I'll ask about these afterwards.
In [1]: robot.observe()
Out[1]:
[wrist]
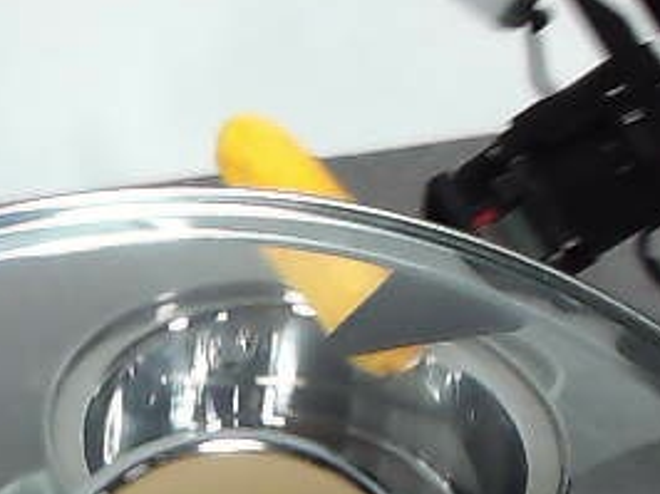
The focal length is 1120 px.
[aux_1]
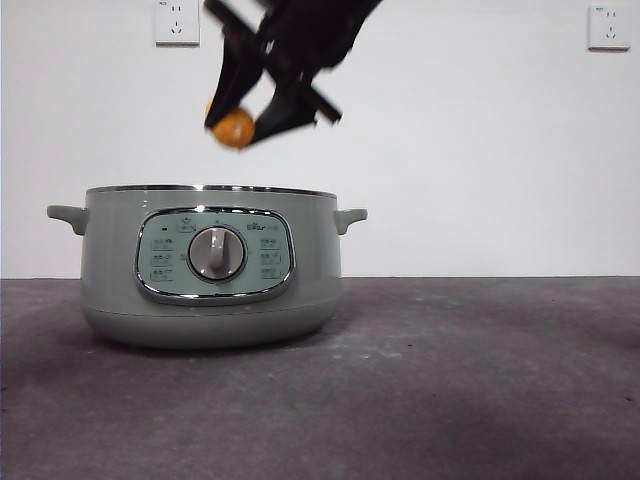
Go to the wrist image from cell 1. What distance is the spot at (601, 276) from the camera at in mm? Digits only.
882
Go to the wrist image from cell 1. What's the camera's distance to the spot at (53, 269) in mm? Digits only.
212
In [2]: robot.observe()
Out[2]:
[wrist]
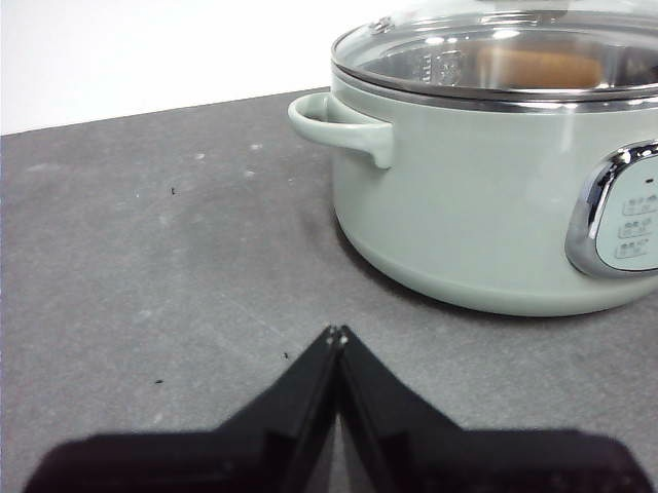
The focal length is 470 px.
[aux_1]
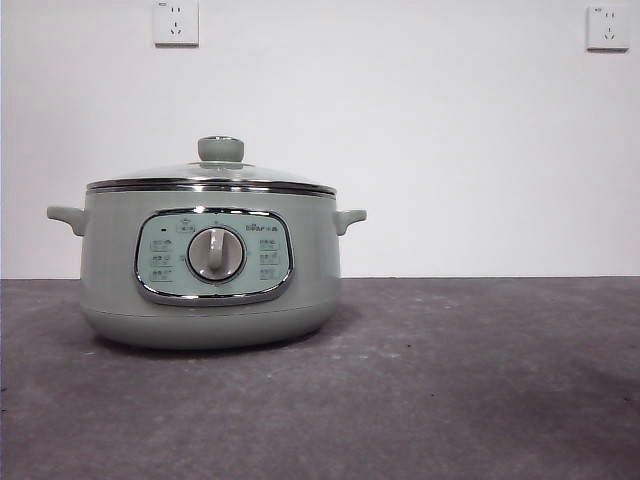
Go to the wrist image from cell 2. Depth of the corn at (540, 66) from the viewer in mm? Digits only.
364
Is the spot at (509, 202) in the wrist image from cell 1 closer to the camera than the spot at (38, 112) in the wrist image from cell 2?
Yes.
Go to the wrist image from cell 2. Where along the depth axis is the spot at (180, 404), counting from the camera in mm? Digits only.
253
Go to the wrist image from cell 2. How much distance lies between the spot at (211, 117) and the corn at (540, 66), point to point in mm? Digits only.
436
